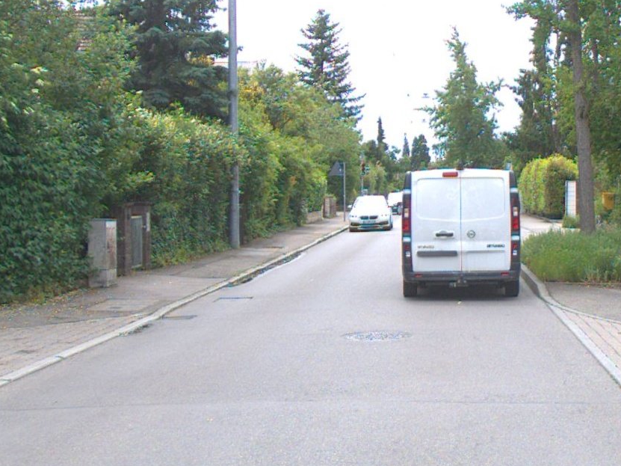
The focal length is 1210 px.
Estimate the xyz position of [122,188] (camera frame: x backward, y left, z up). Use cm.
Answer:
(-2398, 358, 81)

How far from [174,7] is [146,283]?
13.3m

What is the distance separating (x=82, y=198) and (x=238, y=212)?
14732mm

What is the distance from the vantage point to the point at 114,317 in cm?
1705

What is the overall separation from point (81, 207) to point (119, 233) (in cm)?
352

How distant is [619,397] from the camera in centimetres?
957

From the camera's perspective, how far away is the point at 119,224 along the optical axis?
942 inches

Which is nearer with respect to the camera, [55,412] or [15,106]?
[55,412]

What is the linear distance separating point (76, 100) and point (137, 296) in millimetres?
3475

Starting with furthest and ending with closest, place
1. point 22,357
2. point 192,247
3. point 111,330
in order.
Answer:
point 192,247, point 111,330, point 22,357

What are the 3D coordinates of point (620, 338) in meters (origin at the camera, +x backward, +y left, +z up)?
(-13.46, -3.52, -1.15)

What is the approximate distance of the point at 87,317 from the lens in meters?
16.8

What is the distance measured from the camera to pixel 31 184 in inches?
708

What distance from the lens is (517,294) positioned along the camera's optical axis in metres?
18.3

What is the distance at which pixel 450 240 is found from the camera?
1776 cm

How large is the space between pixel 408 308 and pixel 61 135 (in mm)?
6110

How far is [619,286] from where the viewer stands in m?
19.1

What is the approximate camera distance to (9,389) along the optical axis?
11.0 metres

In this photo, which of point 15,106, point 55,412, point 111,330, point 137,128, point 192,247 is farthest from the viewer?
point 192,247

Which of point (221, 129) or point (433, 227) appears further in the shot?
point (221, 129)

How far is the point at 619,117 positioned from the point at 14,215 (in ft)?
87.7

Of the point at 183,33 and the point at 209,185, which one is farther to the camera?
the point at 183,33

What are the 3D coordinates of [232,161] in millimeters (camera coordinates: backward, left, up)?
(-31494, 1969, 1760)
